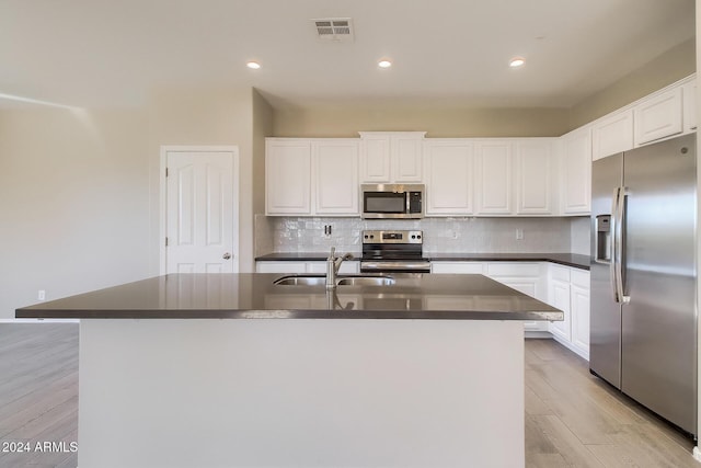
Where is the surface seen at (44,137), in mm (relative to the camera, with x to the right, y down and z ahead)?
(-4069, -1281, 4508)

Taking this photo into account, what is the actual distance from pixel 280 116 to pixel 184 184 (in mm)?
1505

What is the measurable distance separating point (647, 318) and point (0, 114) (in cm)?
725

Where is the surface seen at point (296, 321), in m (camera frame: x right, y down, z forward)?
(-0.25, 0.41, 1.59)

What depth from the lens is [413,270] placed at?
3766 mm

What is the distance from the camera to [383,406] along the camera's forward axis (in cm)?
158

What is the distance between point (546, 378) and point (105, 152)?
569 centimetres

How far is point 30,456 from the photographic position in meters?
1.91

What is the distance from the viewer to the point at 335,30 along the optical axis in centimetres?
259

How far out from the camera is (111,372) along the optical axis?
1578mm

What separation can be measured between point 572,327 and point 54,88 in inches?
240

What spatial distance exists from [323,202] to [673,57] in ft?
11.4

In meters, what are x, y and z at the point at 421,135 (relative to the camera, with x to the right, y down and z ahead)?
(0.84, -1.18, 4.05)

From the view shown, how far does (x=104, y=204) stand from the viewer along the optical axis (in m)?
4.56

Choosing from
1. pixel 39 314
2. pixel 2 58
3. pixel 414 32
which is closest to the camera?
pixel 39 314

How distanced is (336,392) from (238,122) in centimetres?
310

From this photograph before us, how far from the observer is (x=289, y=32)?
104 inches

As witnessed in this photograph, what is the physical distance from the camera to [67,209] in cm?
455

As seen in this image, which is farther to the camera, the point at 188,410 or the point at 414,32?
the point at 414,32

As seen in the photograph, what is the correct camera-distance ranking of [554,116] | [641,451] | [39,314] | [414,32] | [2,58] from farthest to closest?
[554,116] > [2,58] > [414,32] > [641,451] > [39,314]

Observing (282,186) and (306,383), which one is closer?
(306,383)

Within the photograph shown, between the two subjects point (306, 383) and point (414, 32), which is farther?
point (414, 32)

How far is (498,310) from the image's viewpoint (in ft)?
4.43
